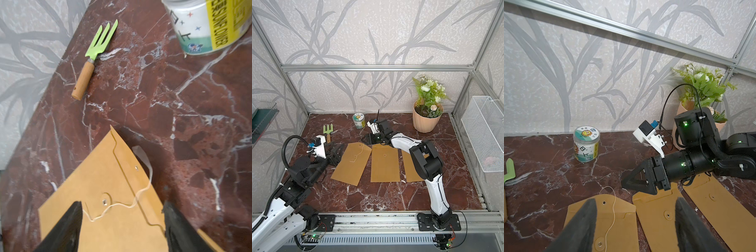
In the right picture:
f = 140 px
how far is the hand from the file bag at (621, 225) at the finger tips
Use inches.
12.2
